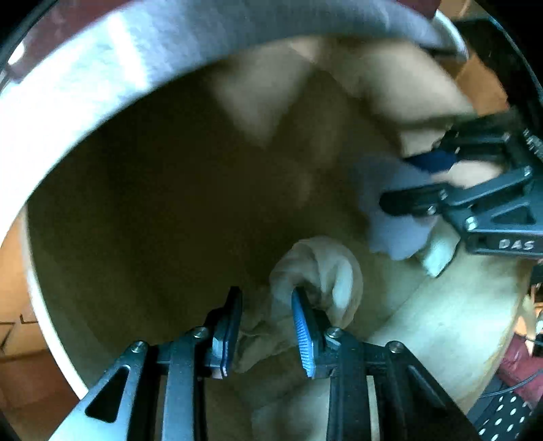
Looking at this photo, what's the depth of the spot at <318, 180>, in centimetres?
18 cm.
distance camera the spot at <304, 207>
(Unit: centimetres)
17 cm.
Taking depth into account, what's the distance between the spot at <318, 180> and the spot at <202, 138>, in centimetres?
11 cm.
Find out if the spot at <221, 192> is farther than 12 cm from the camera
Write 1 for yes and 0 for no.
1
